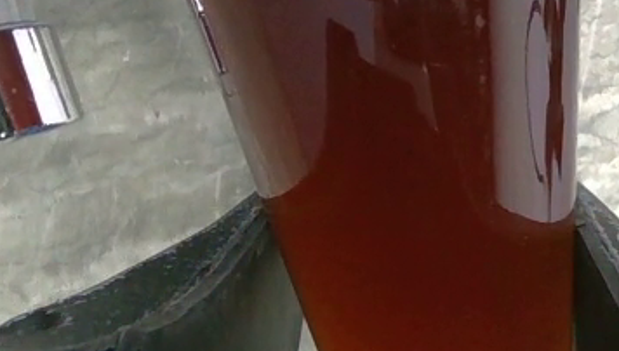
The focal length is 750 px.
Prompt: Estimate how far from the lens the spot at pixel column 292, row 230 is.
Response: About 0.109 m

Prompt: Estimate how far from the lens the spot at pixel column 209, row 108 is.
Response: About 0.261 m

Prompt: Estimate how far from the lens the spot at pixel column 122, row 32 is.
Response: About 0.250 m

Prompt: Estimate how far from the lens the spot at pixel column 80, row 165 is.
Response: About 0.246 m

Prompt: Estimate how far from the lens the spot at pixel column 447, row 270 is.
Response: About 0.104 m

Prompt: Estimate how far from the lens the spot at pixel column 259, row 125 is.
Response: About 0.103 m

